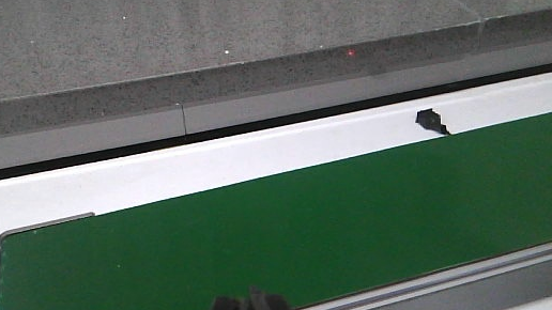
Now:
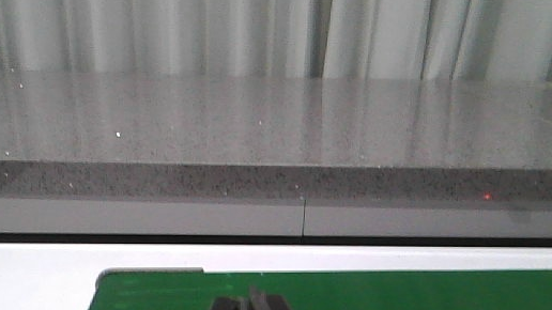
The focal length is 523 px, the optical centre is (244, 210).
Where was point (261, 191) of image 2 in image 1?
[137, 104]
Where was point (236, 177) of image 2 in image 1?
[110, 96]
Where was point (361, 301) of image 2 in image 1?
[232, 216]
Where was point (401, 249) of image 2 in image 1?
[276, 131]
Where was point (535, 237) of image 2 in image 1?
[388, 96]
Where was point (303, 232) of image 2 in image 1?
[186, 131]
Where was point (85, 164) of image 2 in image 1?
out of view
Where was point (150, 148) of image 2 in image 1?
[14, 77]
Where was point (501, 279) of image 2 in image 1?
[344, 167]
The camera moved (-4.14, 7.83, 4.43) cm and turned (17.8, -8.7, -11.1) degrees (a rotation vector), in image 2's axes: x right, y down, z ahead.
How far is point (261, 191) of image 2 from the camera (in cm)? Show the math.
In image 1: (137, 104)
Lens distortion: small
Corrected for the turn = (137, 104) rotated by (-17.8, 8.7, 11.1) degrees = (225, 257)
Parallax in y = 257 - 191 = 66 px
Pixels from centre = 257 - 210 = 47 px
Depth = (focal length * move down - pixels from centre * move ahead) / parallax = (523 * 7.83 - 47 * 4.43) / 66 = (4095.09 - 208.21) / 66 = 3886.88 / 66 = 58.9 cm
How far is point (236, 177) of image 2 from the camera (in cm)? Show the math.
In image 1: (110, 96)
Lens distortion: small
Corrected for the turn = (110, 96) rotated by (-17.8, 8.7, 11.1) degrees = (202, 245)
Parallax in y = 245 - 177 = 68 px
Pixels from centre = 245 - 210 = 35 px
Depth = (focal length * move down - pixels from centre * move ahead) / parallax = (523 * 7.83 - 35 * 4.43) / 68 = (4095.09 - 155.05) / 68 = 3940.04 / 68 = 57.9 cm
